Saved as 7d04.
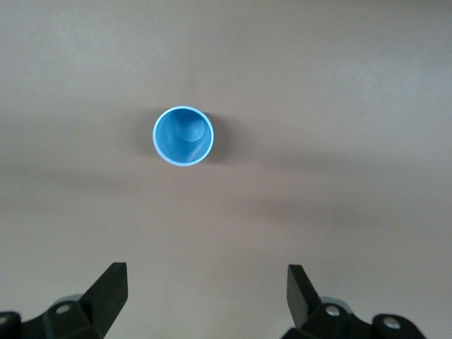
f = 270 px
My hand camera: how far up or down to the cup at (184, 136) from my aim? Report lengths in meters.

Up 0.082 m

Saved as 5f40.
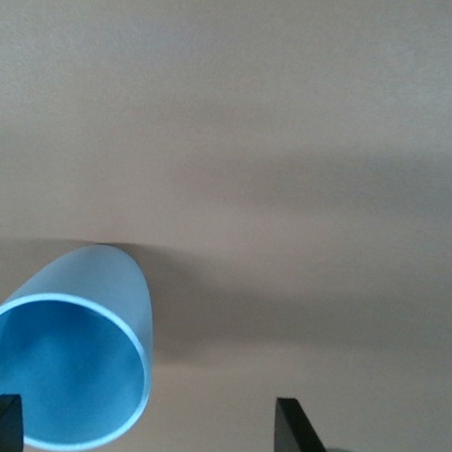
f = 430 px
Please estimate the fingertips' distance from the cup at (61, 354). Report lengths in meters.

~0.105 m

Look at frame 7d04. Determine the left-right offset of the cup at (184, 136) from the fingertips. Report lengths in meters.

Left 0.060 m

